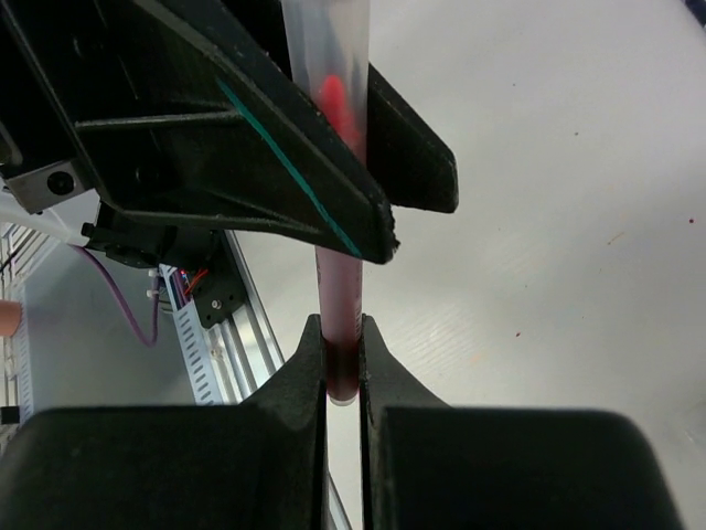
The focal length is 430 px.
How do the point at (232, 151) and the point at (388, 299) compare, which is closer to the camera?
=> the point at (232, 151)
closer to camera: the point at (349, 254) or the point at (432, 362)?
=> the point at (349, 254)
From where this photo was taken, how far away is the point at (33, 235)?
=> roughly 823 millimetres
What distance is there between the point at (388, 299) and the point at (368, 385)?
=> roughly 308 millimetres
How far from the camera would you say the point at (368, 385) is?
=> roughly 88 millimetres
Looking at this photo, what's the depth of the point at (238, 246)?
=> roughly 514 millimetres
